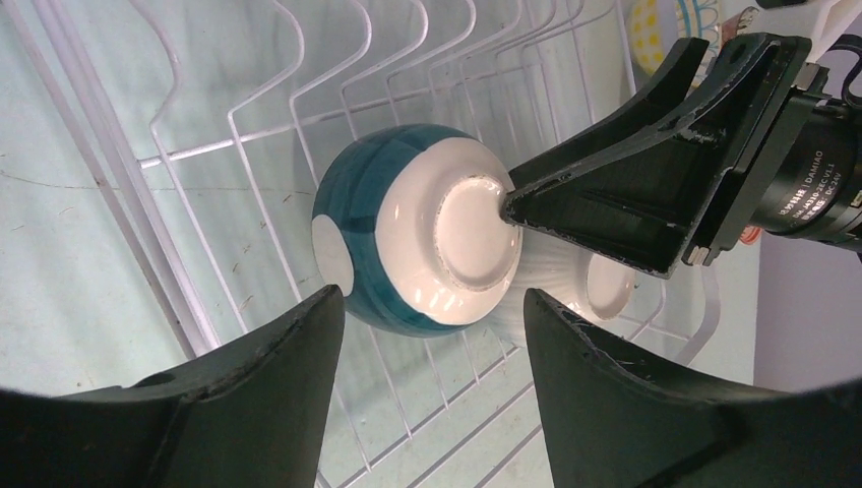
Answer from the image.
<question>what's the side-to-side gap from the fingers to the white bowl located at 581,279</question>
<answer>right 3.6 in</answer>
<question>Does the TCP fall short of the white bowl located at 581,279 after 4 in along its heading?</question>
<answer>no</answer>
